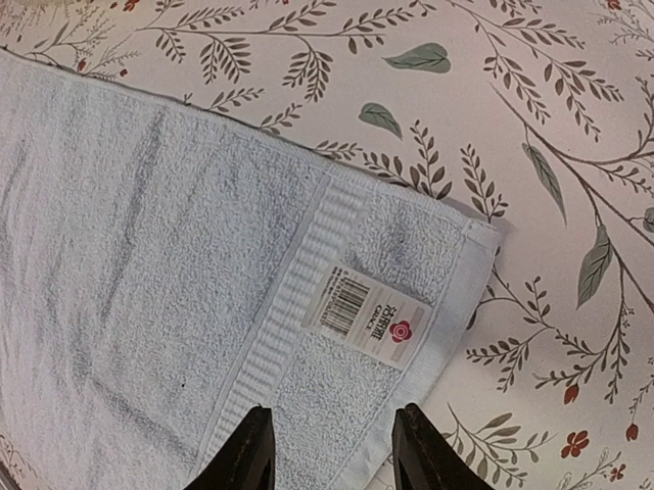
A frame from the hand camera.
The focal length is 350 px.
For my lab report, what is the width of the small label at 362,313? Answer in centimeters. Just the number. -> 3.1
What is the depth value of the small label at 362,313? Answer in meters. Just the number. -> 0.149
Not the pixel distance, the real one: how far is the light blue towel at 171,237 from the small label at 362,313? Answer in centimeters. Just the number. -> 10.4
